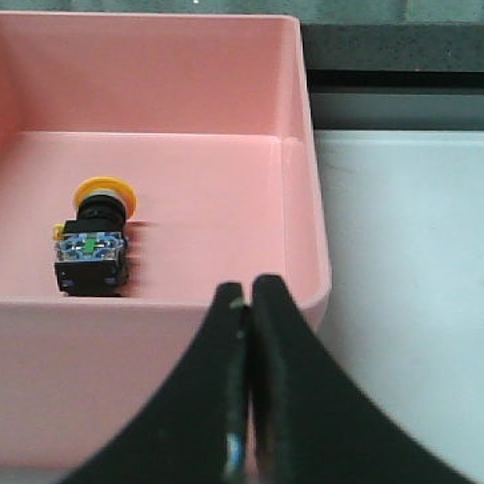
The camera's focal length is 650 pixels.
how far forward along the gripper's pointing direction is the button at (98, 238) relative to the finger tips
a: 42 centimeters
b: 23 centimeters
b: 23 centimeters
Lateral offset direction of the button at (98, 238) relative to the TCP: left or right?
a: left
b: right
a: left
